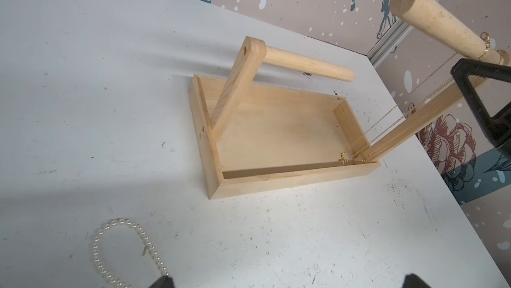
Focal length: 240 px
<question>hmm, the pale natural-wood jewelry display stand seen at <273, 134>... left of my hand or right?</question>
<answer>left</answer>
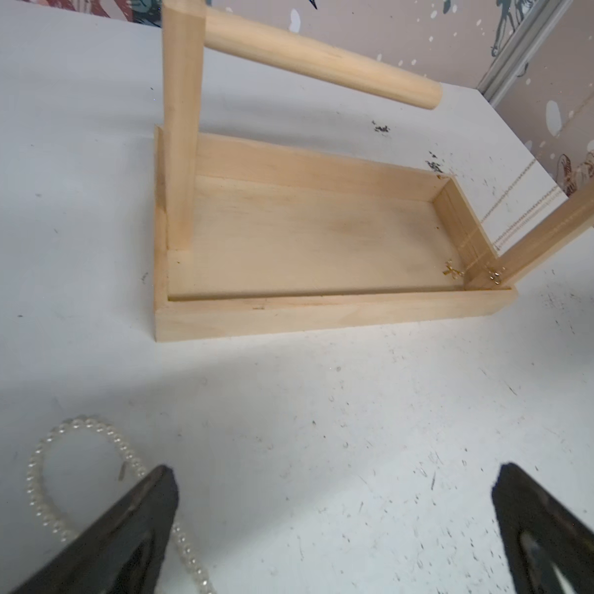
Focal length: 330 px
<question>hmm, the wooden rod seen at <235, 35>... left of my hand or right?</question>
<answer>left</answer>
